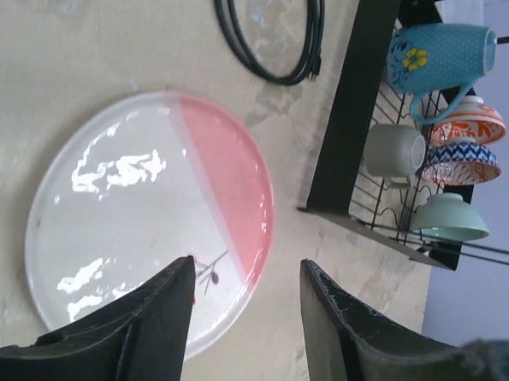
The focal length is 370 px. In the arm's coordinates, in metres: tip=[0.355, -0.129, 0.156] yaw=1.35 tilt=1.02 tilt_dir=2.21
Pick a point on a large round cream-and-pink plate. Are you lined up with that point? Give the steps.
Large round cream-and-pink plate: pixel (155, 193)
Going straight down, the gripper lands at: (95, 217)
Error right in the image: about 0.044 m
Error up in the image: about 0.013 m
Image right, in the arm's axes = (cos(yaw), sin(yaw)) = (cos(1.35), sin(1.35)) = (0.219, 0.976)
Image up, in the arm's axes = (-sin(yaw), cos(yaw)) = (-0.976, 0.219)
Move = error right * image right + error up * image up = 0.044 * (0.219, 0.976) + 0.013 * (-0.976, 0.219) = (-0.003, 0.046) m
Goal = tip + move = (0.355, -0.129) + (-0.003, 0.046) = (0.352, -0.083) m
Length of the move = sqrt((-0.003)^2 + 0.046^2) = 0.046 m
Lined up (within 0.02 m)? 0.046 >= 0.02, so no
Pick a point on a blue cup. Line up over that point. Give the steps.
Blue cup: pixel (440, 58)
Going straight down, the gripper lands at: (95, 217)
Error right in the image: about 0.355 m
Error up in the image: about 0.152 m
Image right, in the arm's axes = (cos(yaw), sin(yaw)) = (cos(1.35), sin(1.35)) = (0.219, 0.976)
Image up, in the arm's axes = (-sin(yaw), cos(yaw)) = (-0.976, 0.219)
Move = error right * image right + error up * image up = 0.355 * (0.219, 0.976) + 0.152 * (-0.976, 0.219) = (-0.071, 0.380) m
Goal = tip + move = (0.355, -0.129) + (-0.071, 0.380) = (0.284, 0.251) m
Length of the move = sqrt((-0.071)^2 + 0.380^2) = 0.387 m
Already lined up (within 0.02 m)? 0.387 >= 0.02, so no
